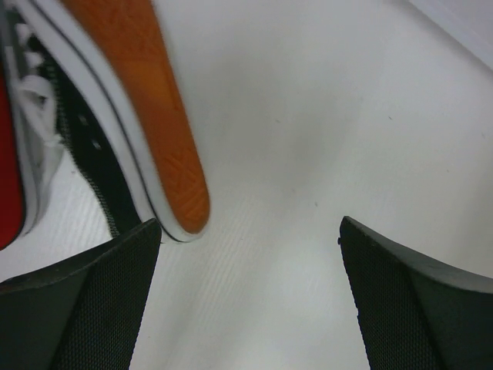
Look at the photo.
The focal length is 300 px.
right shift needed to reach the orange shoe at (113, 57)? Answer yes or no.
No
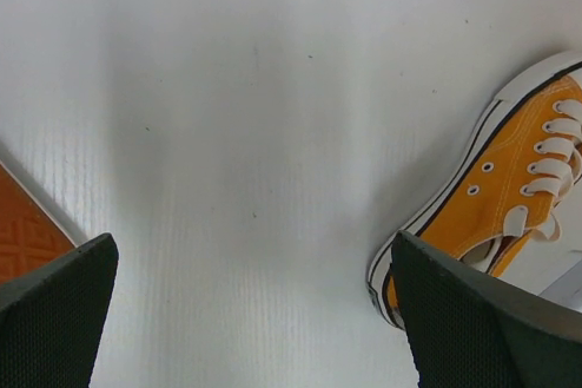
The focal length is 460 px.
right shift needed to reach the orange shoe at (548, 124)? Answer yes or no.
Yes
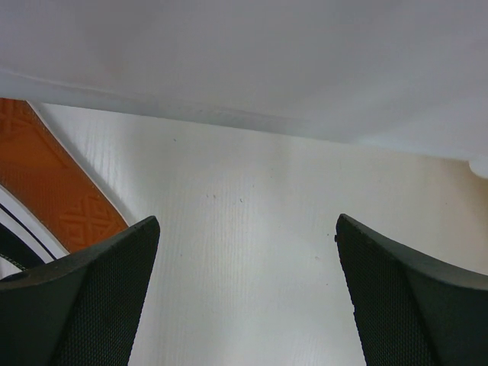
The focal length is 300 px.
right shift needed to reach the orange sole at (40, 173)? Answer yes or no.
No
